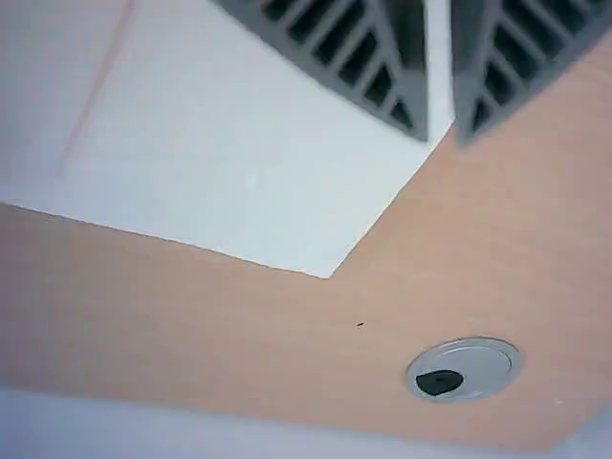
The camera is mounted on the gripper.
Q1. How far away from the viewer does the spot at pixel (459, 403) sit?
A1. About 31.5 cm.

